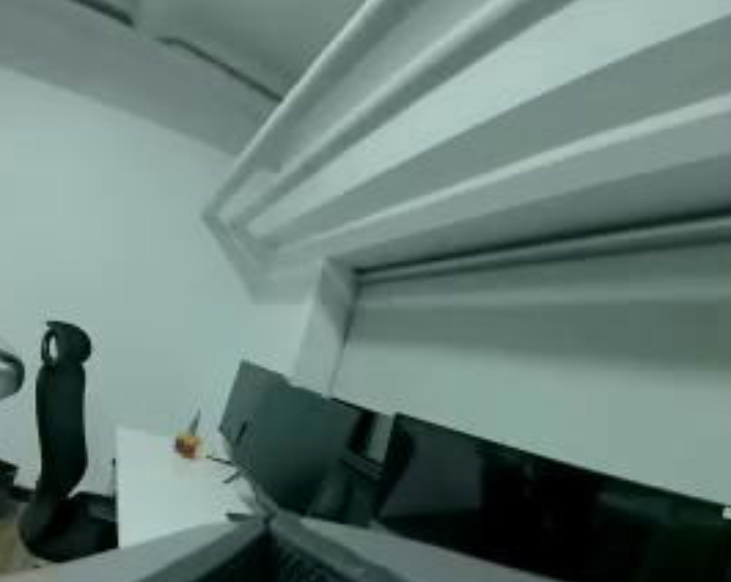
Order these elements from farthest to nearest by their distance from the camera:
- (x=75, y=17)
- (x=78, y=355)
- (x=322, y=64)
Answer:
1. (x=75, y=17)
2. (x=78, y=355)
3. (x=322, y=64)

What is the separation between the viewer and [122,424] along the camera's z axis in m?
1.986

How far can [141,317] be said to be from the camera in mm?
2104

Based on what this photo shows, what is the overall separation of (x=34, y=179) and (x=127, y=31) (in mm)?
1194

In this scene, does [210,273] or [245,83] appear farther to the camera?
[245,83]

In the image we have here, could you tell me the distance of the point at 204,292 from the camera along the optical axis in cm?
233.1

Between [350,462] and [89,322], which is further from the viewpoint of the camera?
[89,322]

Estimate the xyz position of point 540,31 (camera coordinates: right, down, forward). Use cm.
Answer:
(43.5, -61.3, 90.5)

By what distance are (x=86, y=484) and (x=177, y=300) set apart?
3.927 ft

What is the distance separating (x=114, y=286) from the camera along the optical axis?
79.85 inches

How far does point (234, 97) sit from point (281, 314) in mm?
1560

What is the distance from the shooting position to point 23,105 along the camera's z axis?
5.845 feet

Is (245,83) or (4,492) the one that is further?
(245,83)

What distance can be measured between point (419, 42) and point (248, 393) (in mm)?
1919

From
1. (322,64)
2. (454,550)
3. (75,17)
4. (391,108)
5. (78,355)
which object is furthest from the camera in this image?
(75,17)

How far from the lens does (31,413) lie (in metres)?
1.765

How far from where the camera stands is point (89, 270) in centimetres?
195.3

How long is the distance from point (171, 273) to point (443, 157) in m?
1.674

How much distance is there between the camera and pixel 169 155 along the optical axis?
7.458ft

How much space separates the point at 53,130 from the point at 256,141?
4.800 feet

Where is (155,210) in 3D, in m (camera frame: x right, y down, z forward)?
(-1.210, -0.491, 2.197)

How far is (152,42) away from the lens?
2271 millimetres

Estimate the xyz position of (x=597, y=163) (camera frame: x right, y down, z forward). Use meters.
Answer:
(0.537, -0.290, 0.909)
